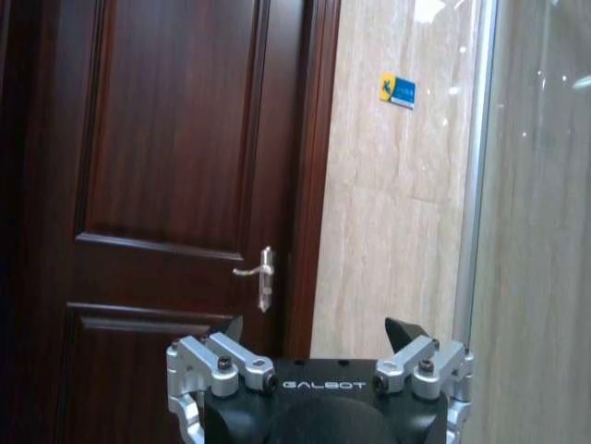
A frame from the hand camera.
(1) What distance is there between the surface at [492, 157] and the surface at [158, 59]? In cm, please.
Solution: 106.3 centimetres
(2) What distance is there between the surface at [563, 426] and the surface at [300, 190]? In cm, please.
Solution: 115.2 centimetres
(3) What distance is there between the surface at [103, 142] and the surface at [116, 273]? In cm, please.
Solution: 26.8 centimetres
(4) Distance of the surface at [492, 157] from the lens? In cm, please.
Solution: 99.0 centimetres
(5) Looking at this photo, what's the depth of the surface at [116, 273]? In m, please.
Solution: 0.821 metres
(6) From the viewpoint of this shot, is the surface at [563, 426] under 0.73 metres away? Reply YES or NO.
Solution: NO
